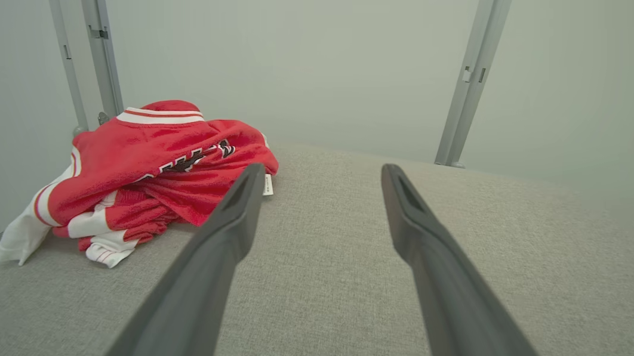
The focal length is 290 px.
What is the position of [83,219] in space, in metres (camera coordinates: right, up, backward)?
(-0.208, -0.037, -0.256)

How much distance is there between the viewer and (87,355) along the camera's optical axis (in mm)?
206

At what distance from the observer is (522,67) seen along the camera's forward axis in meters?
0.675

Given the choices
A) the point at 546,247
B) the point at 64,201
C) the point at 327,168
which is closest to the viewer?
the point at 64,201

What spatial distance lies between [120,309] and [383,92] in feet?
2.264

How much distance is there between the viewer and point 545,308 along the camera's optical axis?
0.848 ft

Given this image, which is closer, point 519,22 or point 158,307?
point 158,307

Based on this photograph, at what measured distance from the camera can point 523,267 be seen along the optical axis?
0.297 meters

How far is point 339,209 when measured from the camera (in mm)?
357

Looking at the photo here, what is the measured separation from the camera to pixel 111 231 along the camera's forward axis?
0.864 ft

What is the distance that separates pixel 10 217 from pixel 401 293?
0.871 m

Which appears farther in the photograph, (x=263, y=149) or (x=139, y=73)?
(x=139, y=73)

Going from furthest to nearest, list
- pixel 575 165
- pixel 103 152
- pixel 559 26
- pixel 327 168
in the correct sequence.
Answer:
pixel 575 165 > pixel 559 26 > pixel 327 168 > pixel 103 152

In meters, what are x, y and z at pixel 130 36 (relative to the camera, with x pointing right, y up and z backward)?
(-0.522, 0.398, -0.773)

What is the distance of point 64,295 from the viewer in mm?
241

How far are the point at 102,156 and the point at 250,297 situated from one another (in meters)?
0.201

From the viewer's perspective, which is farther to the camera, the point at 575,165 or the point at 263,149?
the point at 575,165

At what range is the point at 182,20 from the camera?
0.733 m

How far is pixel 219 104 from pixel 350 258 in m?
0.691

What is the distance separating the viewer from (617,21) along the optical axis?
23.38 inches

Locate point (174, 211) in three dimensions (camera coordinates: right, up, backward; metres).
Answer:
(-0.144, -0.034, -0.297)

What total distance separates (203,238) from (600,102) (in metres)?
0.958

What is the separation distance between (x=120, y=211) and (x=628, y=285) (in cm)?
49.6
